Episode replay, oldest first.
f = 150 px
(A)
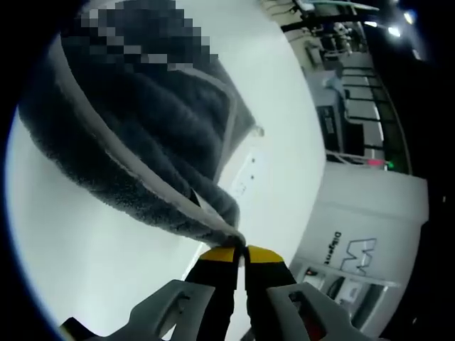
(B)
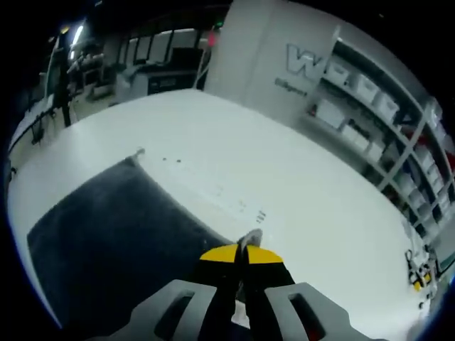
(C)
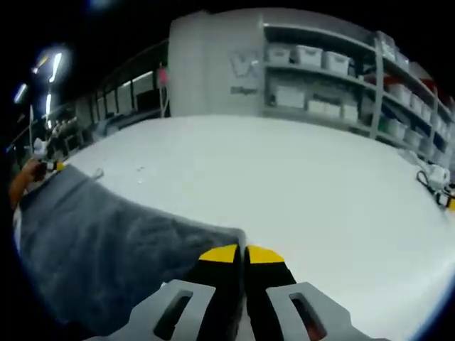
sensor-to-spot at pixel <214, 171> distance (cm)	25.0
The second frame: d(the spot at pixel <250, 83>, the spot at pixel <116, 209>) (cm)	259.0
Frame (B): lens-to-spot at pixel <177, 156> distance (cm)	32.2
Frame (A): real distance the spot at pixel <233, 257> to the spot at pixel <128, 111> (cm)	16.1
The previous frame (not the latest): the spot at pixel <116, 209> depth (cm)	17.5
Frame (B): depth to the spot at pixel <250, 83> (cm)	214.7
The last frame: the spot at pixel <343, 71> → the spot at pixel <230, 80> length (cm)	170.6
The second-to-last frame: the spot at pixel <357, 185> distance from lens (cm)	50.9
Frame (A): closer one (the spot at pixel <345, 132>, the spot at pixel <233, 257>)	spot at pixel <233, 257>
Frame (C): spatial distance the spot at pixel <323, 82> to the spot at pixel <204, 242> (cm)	250.8
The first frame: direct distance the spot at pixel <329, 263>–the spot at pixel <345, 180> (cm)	140.8
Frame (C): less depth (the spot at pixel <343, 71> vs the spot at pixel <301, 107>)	spot at pixel <343, 71>
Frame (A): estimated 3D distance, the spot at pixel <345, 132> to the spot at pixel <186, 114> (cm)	280.2
